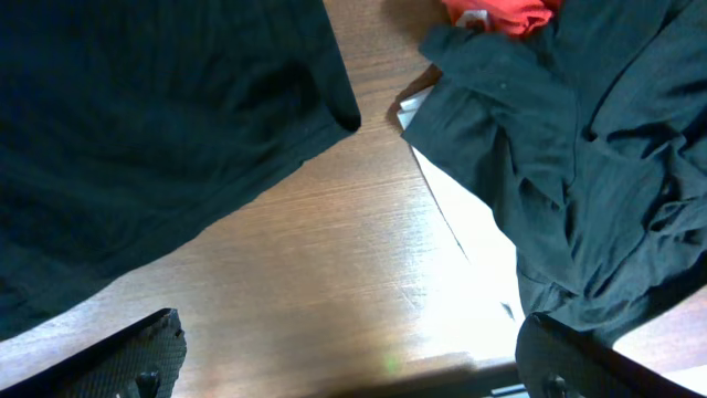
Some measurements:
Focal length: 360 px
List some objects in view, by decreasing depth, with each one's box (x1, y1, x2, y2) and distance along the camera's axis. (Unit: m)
dark green cloth: [0, 0, 360, 339]; 0.269 m
dark green cloth: [403, 0, 707, 344]; 0.258 m

